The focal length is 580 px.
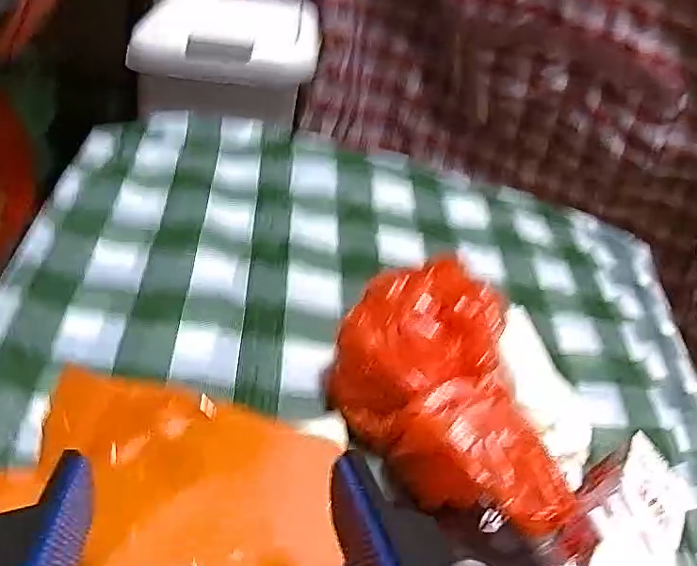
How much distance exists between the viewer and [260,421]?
0.684 ft

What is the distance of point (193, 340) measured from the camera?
28.7 centimetres

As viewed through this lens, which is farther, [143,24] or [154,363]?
[143,24]

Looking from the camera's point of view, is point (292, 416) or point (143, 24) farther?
point (143, 24)

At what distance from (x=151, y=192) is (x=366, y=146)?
51.0 centimetres

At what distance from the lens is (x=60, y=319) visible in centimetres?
27.2

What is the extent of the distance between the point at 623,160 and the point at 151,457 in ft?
2.169

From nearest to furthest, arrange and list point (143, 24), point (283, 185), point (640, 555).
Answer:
point (640, 555) < point (283, 185) < point (143, 24)

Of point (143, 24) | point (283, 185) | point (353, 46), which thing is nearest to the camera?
point (283, 185)

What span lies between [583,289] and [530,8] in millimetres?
412

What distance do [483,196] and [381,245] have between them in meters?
0.131

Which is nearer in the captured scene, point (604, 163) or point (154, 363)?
point (154, 363)

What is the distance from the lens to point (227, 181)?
15.60 inches

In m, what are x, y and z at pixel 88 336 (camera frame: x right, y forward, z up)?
(-0.131, 0.270, -0.027)

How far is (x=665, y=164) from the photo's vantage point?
622 mm

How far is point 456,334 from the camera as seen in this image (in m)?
0.249

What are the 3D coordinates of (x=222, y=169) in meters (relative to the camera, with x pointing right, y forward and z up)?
(-0.089, 0.406, 0.083)

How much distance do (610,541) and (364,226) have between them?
25.9cm

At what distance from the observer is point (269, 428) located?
0.207m

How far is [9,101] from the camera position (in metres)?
0.514

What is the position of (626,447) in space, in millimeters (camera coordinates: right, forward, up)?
(143, 258, -77)

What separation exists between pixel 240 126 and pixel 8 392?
0.954 feet

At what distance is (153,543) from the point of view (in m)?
0.154
